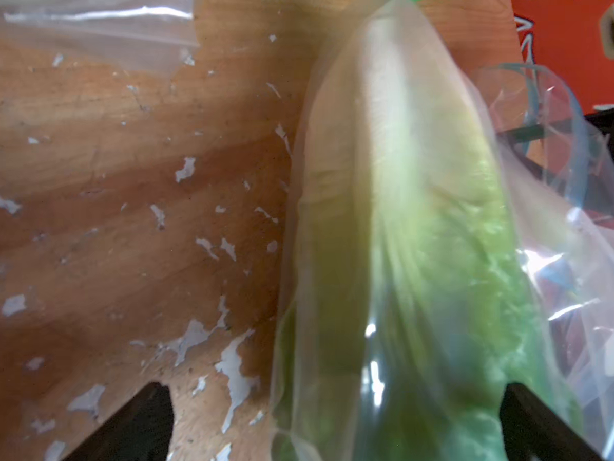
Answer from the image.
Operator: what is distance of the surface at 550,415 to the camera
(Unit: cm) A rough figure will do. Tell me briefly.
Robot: It's roughly 8 centimeters from the lens.
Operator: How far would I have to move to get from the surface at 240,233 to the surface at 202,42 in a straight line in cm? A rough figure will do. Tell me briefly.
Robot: It comes to 8 centimeters.
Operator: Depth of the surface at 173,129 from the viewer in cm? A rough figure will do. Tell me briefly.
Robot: Close to 14 centimeters.
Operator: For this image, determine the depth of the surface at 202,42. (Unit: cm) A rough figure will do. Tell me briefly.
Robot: Somewhere near 15 centimeters.
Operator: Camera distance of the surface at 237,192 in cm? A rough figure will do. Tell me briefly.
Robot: Estimated at 16 centimeters.
